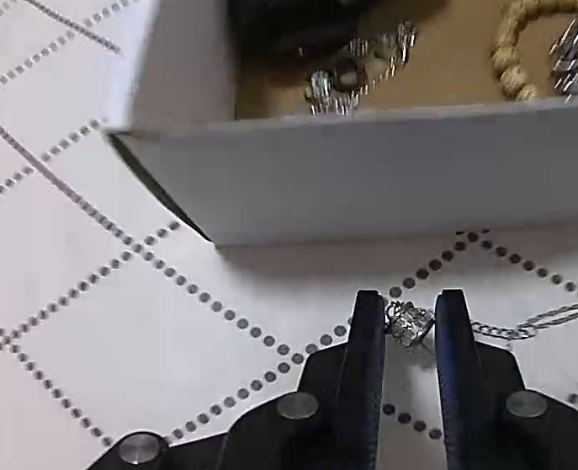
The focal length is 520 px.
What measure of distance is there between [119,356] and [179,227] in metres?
0.05

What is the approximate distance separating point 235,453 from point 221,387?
0.08 meters

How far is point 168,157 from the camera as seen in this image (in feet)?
0.34

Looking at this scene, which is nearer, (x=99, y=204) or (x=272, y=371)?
(x=272, y=371)

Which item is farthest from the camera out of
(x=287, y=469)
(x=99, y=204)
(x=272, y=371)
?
(x=99, y=204)

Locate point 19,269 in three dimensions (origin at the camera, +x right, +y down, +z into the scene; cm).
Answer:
(-10.0, 1.5, 17.2)

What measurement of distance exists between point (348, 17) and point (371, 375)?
130 millimetres

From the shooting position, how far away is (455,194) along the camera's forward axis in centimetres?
12.1

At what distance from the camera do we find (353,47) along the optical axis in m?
0.18

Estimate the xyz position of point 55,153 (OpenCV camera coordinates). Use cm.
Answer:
(-9.3, -2.8, 18.6)

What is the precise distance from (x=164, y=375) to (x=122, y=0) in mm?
162

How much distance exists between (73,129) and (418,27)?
13.9 cm

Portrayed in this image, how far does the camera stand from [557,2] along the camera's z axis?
16.5cm

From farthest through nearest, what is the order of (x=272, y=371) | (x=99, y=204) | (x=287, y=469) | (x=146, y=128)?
(x=99, y=204) > (x=272, y=371) > (x=146, y=128) > (x=287, y=469)

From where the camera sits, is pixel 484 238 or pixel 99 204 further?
pixel 99 204

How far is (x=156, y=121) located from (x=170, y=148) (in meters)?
0.01

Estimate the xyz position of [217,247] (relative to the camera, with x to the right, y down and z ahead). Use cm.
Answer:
(-2.3, 0.4, 16.1)

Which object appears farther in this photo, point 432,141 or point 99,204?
point 99,204

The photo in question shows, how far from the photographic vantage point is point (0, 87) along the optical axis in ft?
0.68

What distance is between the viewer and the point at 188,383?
0.487 ft

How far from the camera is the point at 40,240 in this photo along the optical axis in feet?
0.57

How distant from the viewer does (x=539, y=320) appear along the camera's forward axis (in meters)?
0.14

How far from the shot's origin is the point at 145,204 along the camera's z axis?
17.1 cm
